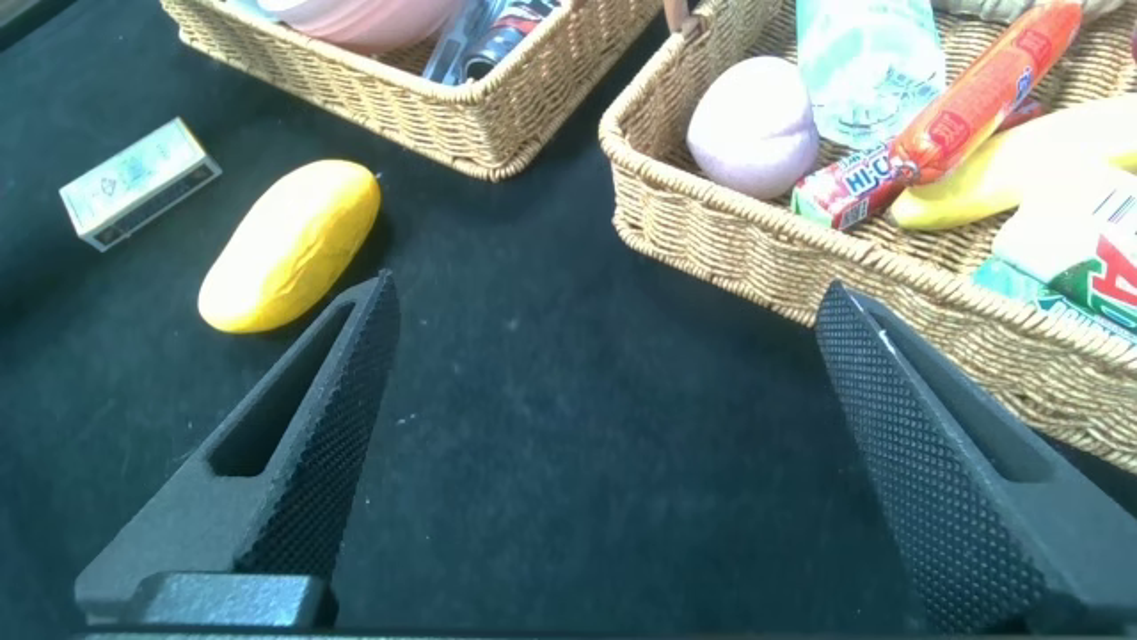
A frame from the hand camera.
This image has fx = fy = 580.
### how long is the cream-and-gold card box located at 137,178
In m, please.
Estimated 0.098 m.

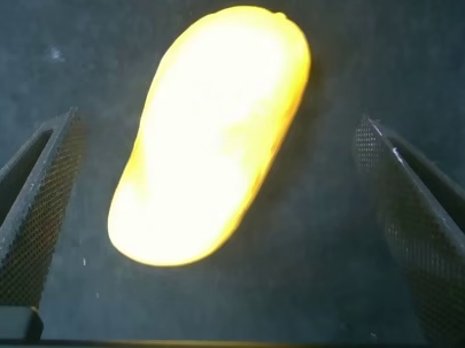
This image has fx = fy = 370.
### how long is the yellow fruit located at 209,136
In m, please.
Estimated 0.110 m.

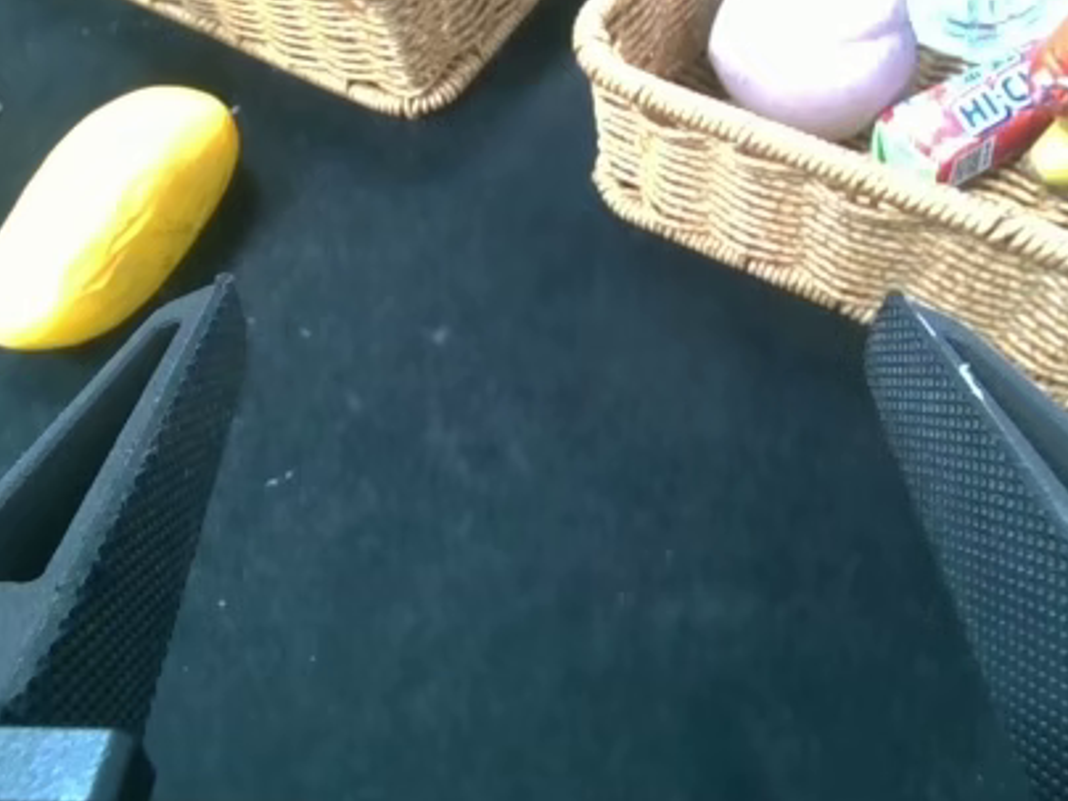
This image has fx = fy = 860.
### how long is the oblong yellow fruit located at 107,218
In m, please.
Estimated 0.116 m.

